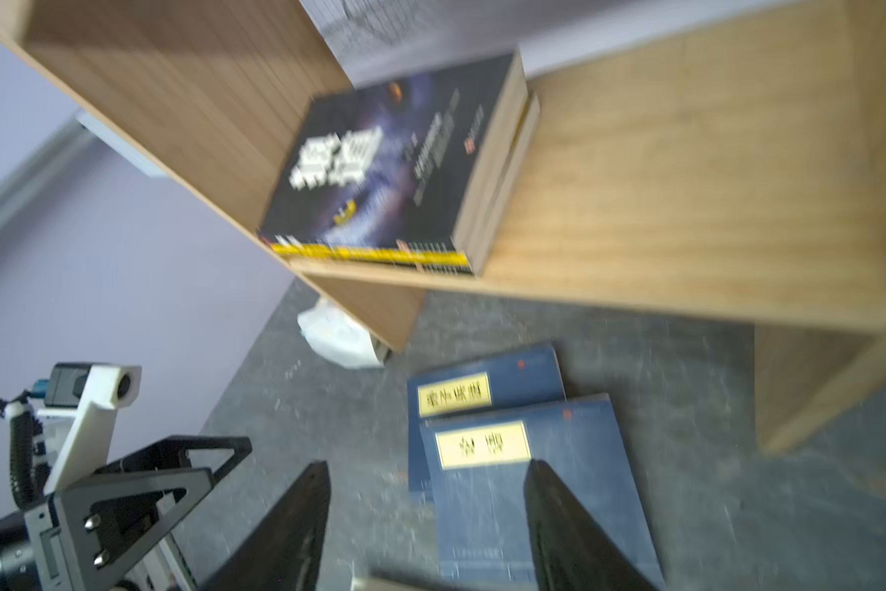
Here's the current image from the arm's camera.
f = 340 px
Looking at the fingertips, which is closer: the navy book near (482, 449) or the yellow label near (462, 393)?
That's the navy book.
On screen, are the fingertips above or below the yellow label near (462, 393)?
The fingertips appear below the yellow label near (462, 393) in the photo.
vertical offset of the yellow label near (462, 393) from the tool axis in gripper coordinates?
You'd move 18.9 cm down.
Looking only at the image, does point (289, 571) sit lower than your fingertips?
Yes.
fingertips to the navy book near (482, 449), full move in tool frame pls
Move 5.8 cm right, 19.4 cm down and 16.6 cm forward.
